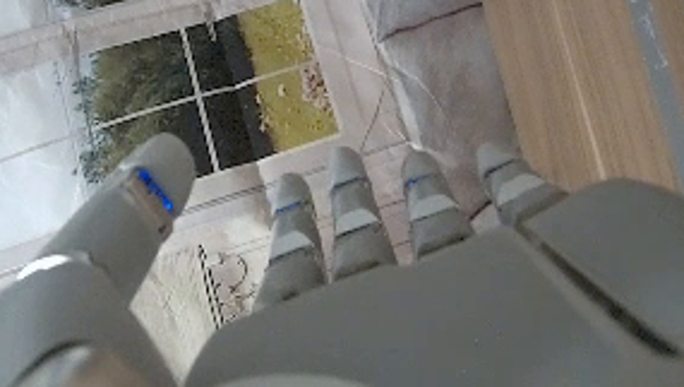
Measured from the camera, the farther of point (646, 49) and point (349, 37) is point (349, 37).
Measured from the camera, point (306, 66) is 525 mm away.
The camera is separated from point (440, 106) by 525 mm.
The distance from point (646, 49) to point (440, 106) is 252 mm.
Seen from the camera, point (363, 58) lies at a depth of 526 mm.
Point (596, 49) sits 331 mm from the camera.
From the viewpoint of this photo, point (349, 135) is 516 mm away.
